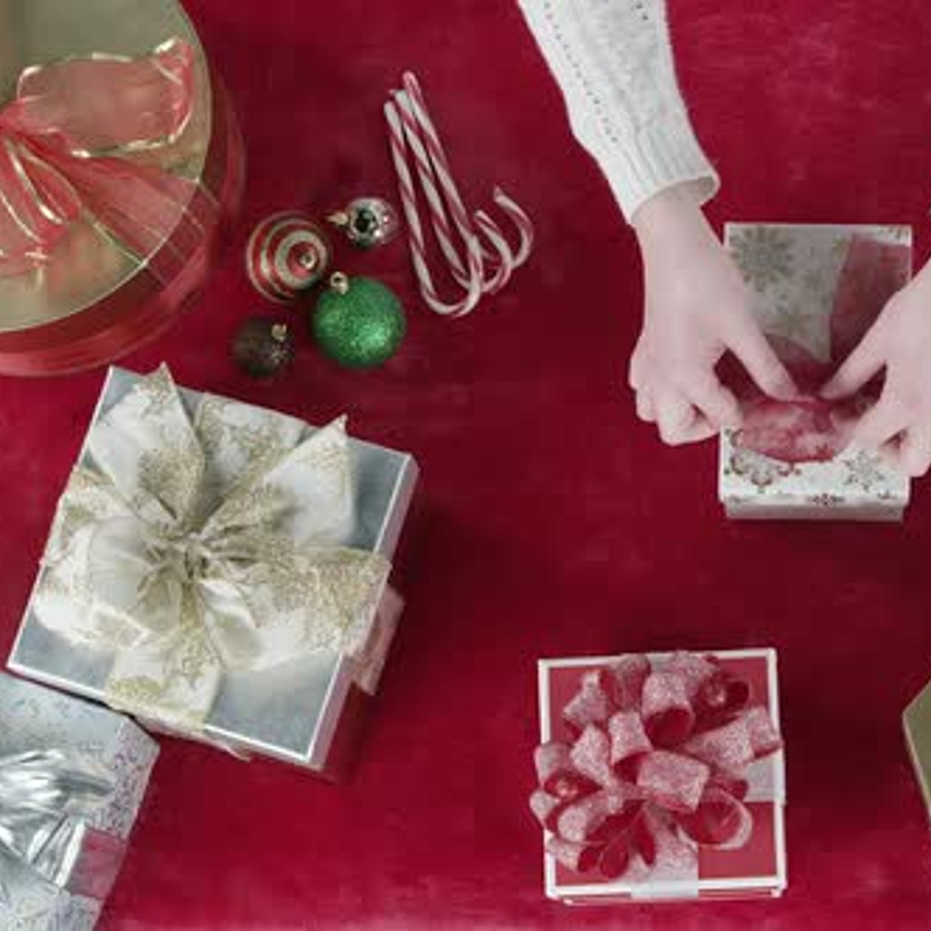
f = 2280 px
estimated width of the white gift box with gold bow at pixel 220,573: 0.19m
camera depth of the red gift box at pixel 713,862: 1.34m
the red gift box at pixel 713,862 width across: 0.16m
